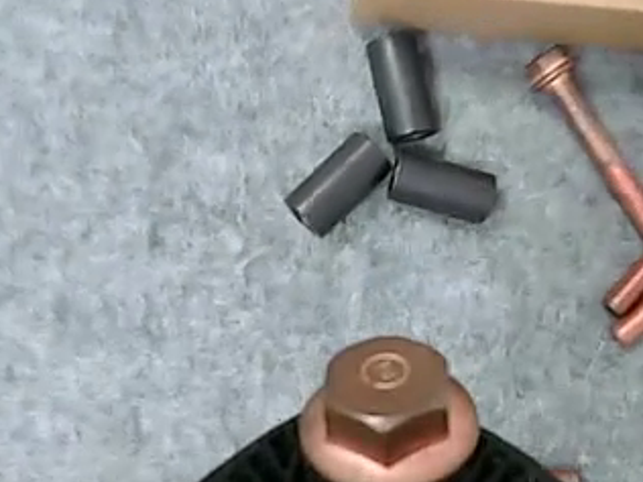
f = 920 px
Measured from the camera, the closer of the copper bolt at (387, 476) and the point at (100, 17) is the copper bolt at (387, 476).
